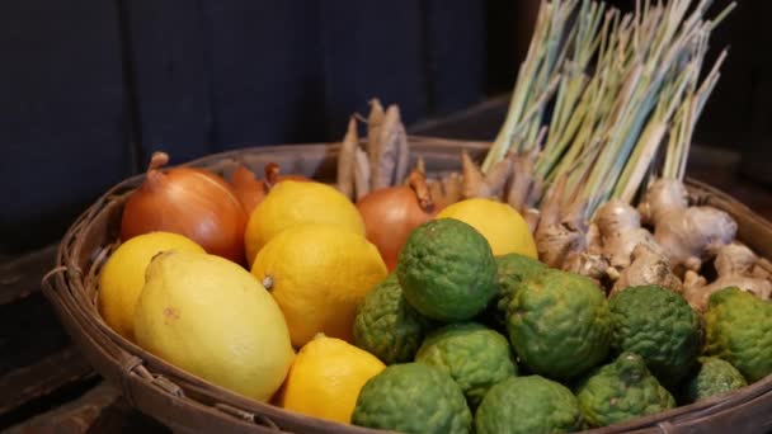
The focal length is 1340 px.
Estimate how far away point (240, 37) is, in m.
1.10
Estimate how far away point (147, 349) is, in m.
0.69
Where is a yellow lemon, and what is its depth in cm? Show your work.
Location: (213, 322)
Endpoints: (147, 273), (285, 376)
Apparent size = √((285 - 147)² + (376 - 273)²) = 172 px
Actual size ≈ 8.8 cm
Depth = focal length × actual size / apparent size = 1340 × 8.8 / 172 = 68.6 cm
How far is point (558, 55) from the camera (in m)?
1.03
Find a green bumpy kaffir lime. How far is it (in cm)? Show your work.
Location: (559, 324)
Endpoints: (536, 274), (582, 373)
Apparent size = √((582 - 536)² + (373 - 274)²) = 109 px
Actual size ≈ 5.4 cm
Depth = focal length × actual size / apparent size = 1340 × 5.4 / 109 = 66.4 cm
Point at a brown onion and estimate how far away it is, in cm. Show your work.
Location: (187, 208)
Endpoints: (135, 190), (244, 229)
Apparent size = √((244 - 135)² + (229 - 190)²) = 116 px
Actual size ≈ 7.3 cm
Depth = focal length × actual size / apparent size = 1340 × 7.3 / 116 = 84.3 cm
